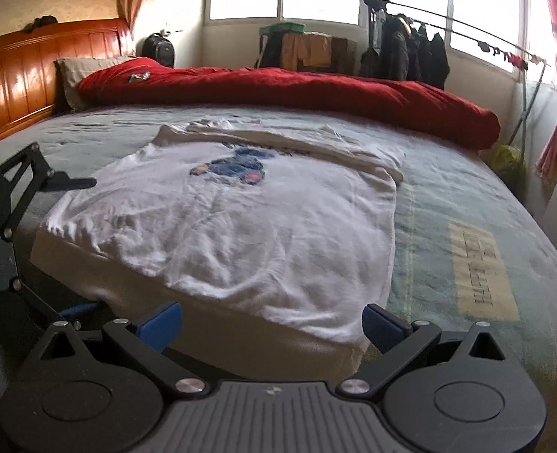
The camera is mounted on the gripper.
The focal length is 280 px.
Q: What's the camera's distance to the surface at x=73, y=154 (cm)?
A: roughly 45.7 centimetres
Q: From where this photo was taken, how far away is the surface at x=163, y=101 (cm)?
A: roughly 92.5 centimetres
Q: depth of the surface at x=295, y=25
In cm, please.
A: roughly 160.5 centimetres
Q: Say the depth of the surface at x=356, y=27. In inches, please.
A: roughly 76.2 inches
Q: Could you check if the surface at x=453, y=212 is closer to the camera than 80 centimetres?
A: yes
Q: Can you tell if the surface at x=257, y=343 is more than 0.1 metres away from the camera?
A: yes
